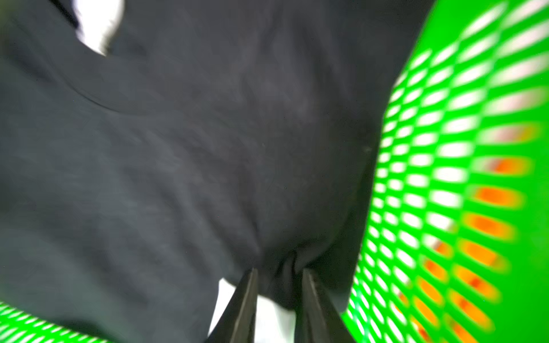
Input: How far back from the lens is point (71, 153)? Measure in centimetres. Return JSON.
Output: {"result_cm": 10.9}
Input: Need the farther of point (345, 279) and point (248, 275) from the camera. Return JSON.
Output: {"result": "point (345, 279)"}
Input: distance camera the black t-shirt @ (178, 149)
Measure in centimetres. Return JSON.
Output: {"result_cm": 10.6}
Input: Based on this photo, what's the distance between point (202, 41) and the black t-shirt @ (178, 149)? Measure in centimetres. Return JSON.
Output: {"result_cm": 5.5}
Input: What is the depth value of point (151, 217)? Measure in centimetres. Return JSON.
Output: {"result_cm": 10.9}
Input: What's the distance to point (202, 41) from the camera position? Measure in centimetres. Return JSON.
Output: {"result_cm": 10.1}
